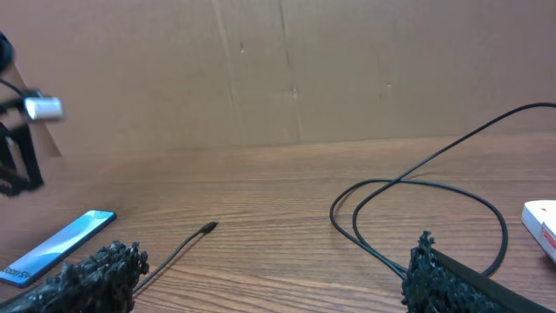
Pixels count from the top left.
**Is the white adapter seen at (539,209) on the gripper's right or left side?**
Right

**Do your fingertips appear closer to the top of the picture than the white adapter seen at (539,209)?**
Nope

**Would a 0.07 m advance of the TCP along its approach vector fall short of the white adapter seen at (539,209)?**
Yep

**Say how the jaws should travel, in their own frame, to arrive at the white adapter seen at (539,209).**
0.290 m right, then 0.112 m down, then 0.186 m forward

